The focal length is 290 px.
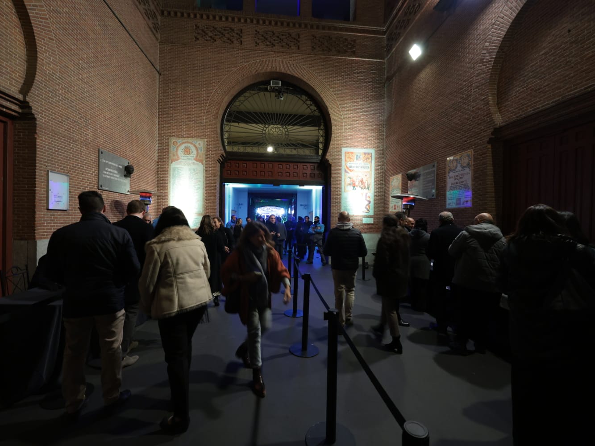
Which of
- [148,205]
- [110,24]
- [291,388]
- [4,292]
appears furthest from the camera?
[148,205]

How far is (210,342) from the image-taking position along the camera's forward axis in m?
3.91

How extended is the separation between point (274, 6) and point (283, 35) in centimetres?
148

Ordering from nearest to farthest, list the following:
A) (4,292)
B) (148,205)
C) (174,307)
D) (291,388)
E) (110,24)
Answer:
(174,307) < (291,388) < (4,292) < (110,24) < (148,205)

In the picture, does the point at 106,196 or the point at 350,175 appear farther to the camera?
the point at 350,175

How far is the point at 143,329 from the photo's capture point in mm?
4302

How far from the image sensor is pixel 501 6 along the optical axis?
5.59 metres

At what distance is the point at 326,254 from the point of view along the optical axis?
4457 mm

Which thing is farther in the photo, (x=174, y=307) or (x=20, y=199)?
(x=20, y=199)

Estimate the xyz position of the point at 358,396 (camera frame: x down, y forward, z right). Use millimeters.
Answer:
(1653, 2773, 584)

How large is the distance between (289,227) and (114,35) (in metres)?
8.25

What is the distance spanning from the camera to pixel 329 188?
10.6 meters

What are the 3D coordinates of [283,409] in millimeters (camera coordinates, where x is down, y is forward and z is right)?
(1654, 2577, -126)

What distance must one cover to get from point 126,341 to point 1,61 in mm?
4625

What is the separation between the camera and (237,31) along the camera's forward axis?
10.1 metres

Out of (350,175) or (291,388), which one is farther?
(350,175)

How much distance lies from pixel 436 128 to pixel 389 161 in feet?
8.68

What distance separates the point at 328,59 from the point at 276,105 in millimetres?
2974

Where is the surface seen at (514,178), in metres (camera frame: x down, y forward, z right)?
(-0.87, 5.66, 4.23)

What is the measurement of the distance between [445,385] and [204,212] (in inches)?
346

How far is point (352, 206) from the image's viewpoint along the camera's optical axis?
415 inches

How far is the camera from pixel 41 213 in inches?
193

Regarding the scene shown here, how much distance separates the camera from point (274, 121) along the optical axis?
435 inches
